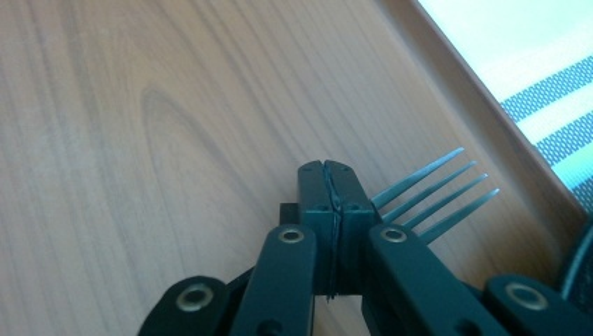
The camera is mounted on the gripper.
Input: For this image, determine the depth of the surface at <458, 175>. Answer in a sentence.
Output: I'd estimate 11.8 cm.
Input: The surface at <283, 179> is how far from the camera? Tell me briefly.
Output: Roughly 11.6 cm.
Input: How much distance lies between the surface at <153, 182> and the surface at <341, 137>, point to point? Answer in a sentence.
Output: It's about 7.4 cm.
